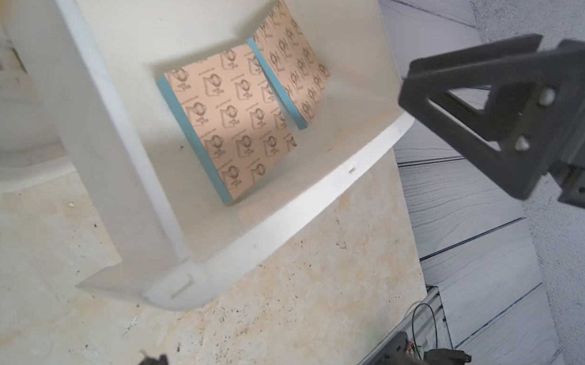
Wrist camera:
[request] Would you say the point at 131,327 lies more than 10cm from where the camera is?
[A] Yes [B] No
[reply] A
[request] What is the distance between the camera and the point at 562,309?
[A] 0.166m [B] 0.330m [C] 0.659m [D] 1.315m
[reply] C
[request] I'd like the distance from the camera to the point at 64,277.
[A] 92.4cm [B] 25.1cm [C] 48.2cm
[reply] B
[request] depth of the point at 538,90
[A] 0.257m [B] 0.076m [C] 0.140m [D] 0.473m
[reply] C
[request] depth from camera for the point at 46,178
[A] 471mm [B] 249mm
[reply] B
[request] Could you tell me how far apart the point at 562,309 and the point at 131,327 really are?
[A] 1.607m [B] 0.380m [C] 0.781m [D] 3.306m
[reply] C
